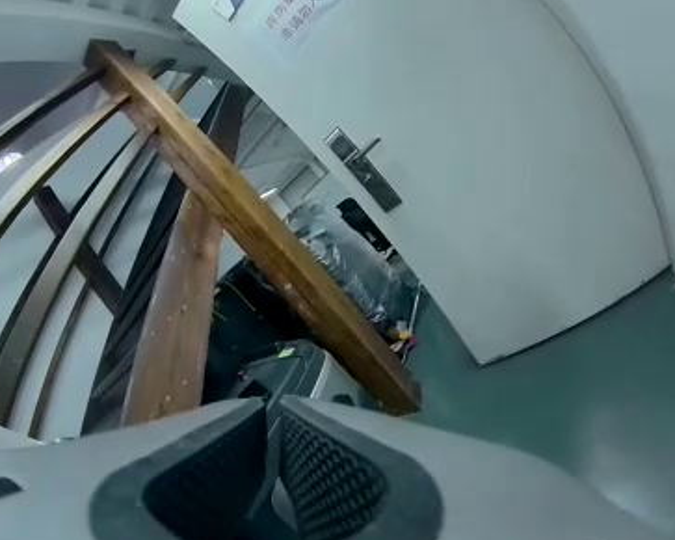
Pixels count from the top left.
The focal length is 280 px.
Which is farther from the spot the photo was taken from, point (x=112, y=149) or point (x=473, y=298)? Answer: Point (x=112, y=149) is further.
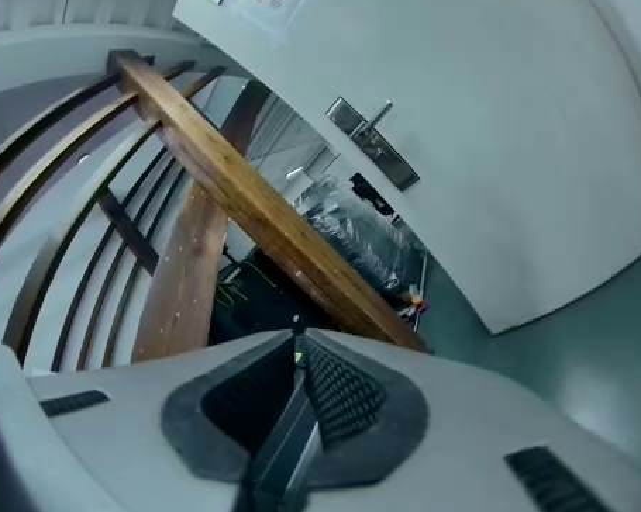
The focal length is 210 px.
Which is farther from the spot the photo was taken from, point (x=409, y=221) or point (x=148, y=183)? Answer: Point (x=148, y=183) is further.
